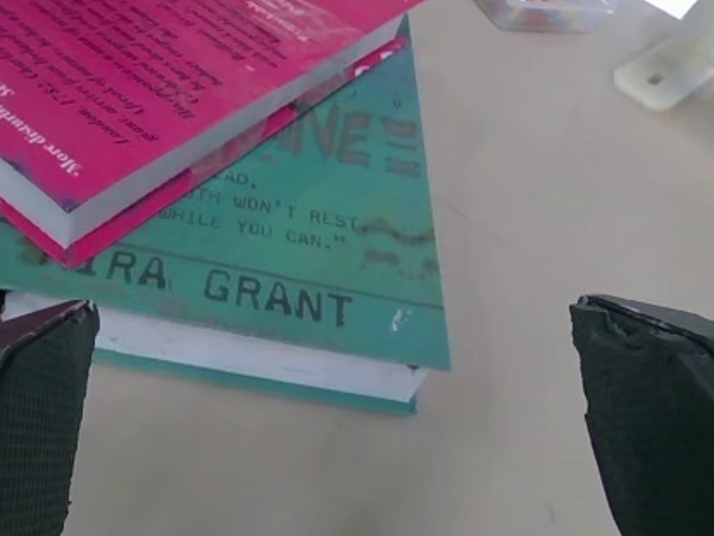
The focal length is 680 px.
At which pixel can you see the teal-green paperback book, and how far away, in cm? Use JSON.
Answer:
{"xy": [299, 252], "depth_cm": 23.7}

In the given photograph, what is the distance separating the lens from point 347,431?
0.229m

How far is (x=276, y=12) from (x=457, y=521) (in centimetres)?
20.9

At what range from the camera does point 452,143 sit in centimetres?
35.2

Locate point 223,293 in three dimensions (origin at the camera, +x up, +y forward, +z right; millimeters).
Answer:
(-9, 215, -43)

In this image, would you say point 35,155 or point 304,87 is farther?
point 304,87

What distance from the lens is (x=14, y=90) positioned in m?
0.207

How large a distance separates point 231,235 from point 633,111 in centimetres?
30.1

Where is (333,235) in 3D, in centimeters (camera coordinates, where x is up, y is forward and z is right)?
(1.2, 24.7, -0.9)

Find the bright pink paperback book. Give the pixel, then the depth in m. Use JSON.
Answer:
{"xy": [100, 43], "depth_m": 0.234}

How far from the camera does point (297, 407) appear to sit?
0.753 ft

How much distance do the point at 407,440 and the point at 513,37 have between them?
0.310m

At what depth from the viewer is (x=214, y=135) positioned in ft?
0.760

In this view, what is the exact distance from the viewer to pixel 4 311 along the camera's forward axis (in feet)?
0.669

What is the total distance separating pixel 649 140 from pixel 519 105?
0.080 metres

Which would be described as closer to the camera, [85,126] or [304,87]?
[85,126]

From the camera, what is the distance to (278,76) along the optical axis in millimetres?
254

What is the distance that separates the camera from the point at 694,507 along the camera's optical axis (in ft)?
0.247

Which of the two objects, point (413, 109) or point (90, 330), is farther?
point (413, 109)
